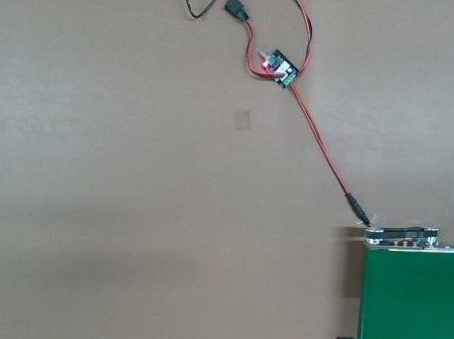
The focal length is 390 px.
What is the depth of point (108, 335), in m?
0.625
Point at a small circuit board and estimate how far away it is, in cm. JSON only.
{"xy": [275, 63], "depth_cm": 57.4}
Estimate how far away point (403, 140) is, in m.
0.603
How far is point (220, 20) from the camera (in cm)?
57.0
